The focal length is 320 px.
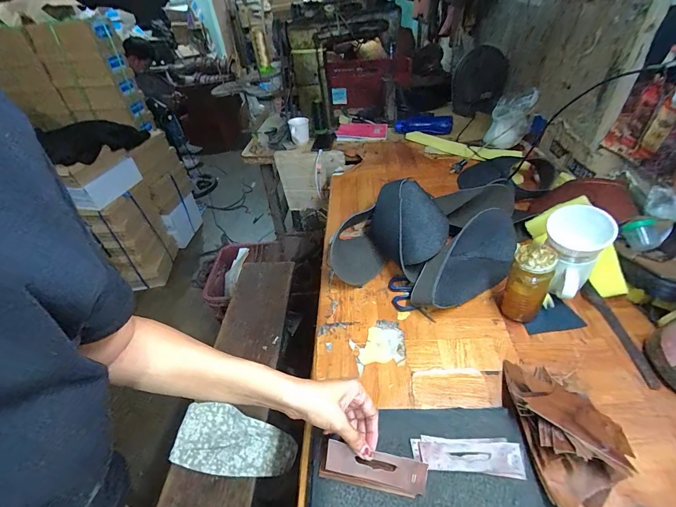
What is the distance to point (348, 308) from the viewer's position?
2.138 ft

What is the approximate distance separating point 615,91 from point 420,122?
1.980 feet

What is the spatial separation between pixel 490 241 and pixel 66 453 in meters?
0.709

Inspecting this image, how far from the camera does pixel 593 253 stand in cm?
53.4

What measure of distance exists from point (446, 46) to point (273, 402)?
240.6 centimetres

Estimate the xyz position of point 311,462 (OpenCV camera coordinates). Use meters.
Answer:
(-0.036, 0.280, 0.430)

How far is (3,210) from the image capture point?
0.537 ft

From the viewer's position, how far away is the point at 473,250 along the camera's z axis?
2.317 feet

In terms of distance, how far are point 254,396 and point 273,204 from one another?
1269 mm

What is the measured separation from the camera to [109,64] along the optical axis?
189.1 centimetres

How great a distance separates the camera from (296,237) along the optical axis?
146.0 centimetres

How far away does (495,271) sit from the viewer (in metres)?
0.686

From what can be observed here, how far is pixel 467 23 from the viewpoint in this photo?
1.850m

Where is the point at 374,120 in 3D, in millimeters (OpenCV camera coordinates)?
(164, -597, 1442)

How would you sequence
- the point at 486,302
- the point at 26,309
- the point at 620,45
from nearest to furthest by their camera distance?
the point at 26,309 → the point at 486,302 → the point at 620,45

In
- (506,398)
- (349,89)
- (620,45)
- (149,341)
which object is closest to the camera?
(149,341)

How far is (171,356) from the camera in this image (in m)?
0.378

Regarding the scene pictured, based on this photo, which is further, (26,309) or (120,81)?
(120,81)

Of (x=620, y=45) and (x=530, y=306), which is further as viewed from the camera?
(x=620, y=45)

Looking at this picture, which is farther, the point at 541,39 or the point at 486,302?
the point at 541,39

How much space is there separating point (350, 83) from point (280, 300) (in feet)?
4.638

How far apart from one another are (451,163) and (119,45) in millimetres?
2296

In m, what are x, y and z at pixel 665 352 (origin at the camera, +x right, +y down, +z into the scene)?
(0.482, 0.146, 0.472)
